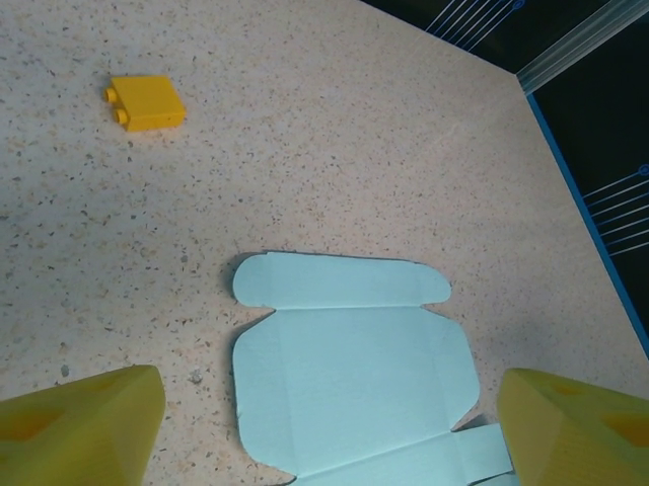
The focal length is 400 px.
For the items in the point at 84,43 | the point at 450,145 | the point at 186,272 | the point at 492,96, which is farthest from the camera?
the point at 492,96

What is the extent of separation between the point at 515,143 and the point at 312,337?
50.2cm

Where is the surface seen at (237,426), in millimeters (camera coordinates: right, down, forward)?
(-50, 106, 224)

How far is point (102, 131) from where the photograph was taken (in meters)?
0.25

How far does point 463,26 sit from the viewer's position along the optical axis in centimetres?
62.1

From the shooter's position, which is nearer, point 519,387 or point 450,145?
point 519,387

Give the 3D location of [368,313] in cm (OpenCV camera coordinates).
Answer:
(3.5, 5.6, 30.9)

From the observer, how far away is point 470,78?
0.61 meters

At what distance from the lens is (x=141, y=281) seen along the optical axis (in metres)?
0.23

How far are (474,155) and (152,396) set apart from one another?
507 mm

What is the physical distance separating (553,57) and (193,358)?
801 millimetres

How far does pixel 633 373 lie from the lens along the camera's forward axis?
0.53 m

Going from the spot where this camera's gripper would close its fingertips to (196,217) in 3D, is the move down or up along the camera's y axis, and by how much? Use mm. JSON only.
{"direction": "up", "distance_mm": 51}

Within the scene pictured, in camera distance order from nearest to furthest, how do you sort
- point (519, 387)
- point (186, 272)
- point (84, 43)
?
point (519, 387) < point (186, 272) < point (84, 43)

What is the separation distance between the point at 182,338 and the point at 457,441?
22.5 cm

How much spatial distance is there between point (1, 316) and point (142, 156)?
121 millimetres

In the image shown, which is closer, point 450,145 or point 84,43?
point 84,43

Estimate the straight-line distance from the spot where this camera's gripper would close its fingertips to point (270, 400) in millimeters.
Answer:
161

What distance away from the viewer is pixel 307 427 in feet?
0.80

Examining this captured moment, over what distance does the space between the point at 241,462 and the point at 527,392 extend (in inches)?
7.36

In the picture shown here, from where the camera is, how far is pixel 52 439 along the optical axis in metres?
0.06

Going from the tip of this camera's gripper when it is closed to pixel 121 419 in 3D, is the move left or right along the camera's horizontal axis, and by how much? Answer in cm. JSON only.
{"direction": "left", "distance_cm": 4.1}

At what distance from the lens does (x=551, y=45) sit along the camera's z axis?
71.1 cm

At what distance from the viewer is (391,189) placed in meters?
0.39

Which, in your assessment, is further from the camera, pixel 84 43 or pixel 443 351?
pixel 443 351

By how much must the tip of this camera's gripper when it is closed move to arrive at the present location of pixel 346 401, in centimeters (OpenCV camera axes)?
(1.4, 7.4, 17.4)

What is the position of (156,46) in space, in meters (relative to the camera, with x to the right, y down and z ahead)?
(-0.127, -0.149, 0.297)
